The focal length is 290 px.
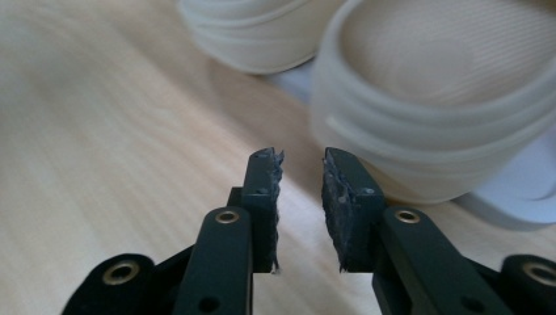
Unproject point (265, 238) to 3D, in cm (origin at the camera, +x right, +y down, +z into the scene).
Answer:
(-0.3, 2.0, 7.2)

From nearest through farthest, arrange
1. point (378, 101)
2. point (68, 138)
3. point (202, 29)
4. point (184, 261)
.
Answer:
point (184, 261) → point (378, 101) → point (202, 29) → point (68, 138)

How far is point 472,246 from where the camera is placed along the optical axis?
0.12m

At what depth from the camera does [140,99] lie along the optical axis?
0.20 meters

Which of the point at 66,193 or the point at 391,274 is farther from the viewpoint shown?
the point at 66,193

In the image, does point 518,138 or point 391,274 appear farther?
point 518,138

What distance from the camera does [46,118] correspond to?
0.20m

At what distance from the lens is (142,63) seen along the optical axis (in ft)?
0.70

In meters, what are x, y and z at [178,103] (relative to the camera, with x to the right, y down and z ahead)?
(-0.065, -0.036, 0.188)

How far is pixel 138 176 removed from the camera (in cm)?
16.5

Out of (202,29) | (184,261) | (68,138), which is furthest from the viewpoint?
(68,138)

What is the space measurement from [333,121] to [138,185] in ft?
0.40

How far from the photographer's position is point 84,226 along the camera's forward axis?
0.15 m

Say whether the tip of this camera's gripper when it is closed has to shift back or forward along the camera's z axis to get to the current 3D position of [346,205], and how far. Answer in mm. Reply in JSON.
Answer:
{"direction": "back", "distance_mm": 35}

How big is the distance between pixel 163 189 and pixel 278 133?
7.2 centimetres

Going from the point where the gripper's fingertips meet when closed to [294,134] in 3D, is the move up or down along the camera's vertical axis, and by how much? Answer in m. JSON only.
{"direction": "up", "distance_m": 0.019}

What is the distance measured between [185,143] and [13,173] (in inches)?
4.52

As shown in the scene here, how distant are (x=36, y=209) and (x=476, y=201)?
0.759 feet

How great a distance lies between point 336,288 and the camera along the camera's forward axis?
0.403 feet

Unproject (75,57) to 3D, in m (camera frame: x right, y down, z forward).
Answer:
(-0.163, -0.081, 0.228)

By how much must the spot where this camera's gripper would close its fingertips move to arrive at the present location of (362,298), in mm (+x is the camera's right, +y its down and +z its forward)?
(27, 53, 7)

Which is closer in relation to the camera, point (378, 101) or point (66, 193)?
point (378, 101)

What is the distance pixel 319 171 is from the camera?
0.491 feet

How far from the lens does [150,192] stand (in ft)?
0.52

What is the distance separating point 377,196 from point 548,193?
0.320 ft

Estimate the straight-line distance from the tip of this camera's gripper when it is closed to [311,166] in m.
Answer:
0.04

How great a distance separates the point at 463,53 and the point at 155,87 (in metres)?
0.18
